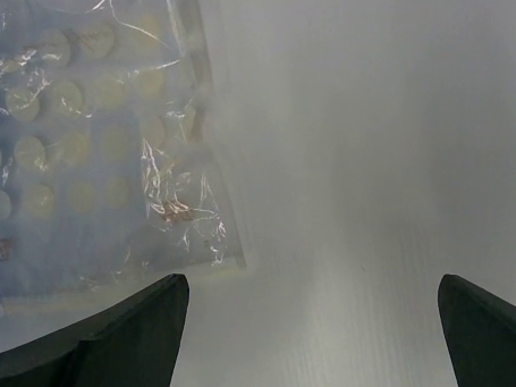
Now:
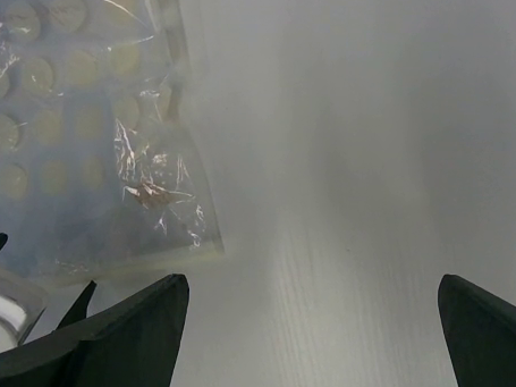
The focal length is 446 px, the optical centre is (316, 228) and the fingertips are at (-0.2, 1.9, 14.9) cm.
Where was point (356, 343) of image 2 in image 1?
[369, 360]
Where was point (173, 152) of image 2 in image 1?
[197, 170]
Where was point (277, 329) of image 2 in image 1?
[293, 346]
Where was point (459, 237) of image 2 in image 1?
[471, 258]
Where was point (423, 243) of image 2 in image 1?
[436, 262]
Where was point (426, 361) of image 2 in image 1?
[438, 379]
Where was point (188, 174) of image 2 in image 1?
[211, 191]
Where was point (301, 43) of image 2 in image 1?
[320, 66]
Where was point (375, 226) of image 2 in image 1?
[390, 245]
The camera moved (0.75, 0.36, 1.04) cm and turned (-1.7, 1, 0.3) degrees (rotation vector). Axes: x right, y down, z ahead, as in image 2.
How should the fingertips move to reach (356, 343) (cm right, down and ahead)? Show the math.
Same point in image 1: (369, 360)
Lens distortion: small
Corrected for the turn = (369, 360) rotated by (1.7, -1, -0.3) degrees = (361, 345)
Shift in x = 361 − 356 = 5 px, too small to triangulate
Depth by eye ≈ 30.8 cm
Right of the camera = (x − centre x) × depth ÷ focal length = (356 − 316) × 30.8 ÷ 446 = 2.8 cm
Down from the camera = (y − centre y) × depth ÷ focal length = (343 − 228) × 30.8 ÷ 446 = 7.9 cm
Offset = (right, down, depth) − fingertips = (2.8, 7.9, 30.8) − (-0.2, 1.9, 14.9) = (3.0, 6.0, 15.9) cm
Is that point where the fingertips would close? no
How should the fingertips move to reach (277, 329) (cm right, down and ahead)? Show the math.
Same point in image 1: (293, 346)
Lens distortion: small
Corrected for the turn = (293, 346) rotated by (1.7, -1, -0.3) degrees = (286, 332)
Shift in x = 286 − 277 = 9 px, too small to triangulate
Depth by eye ≈ 32.4 cm
Right of the camera = (x − centre x) × depth ÷ focal length = (277 − 316) × 32.4 ÷ 446 = -2.8 cm
Down from the camera = (y − centre y) × depth ÷ focal length = (329 − 228) × 32.4 ÷ 446 = 7.3 cm
Offset = (right, down, depth) − fingertips = (-2.8, 7.3, 32.4) − (-0.2, 1.9, 14.9) = (-2.6, 5.4, 17.5) cm
Is that point where the fingertips would close? no
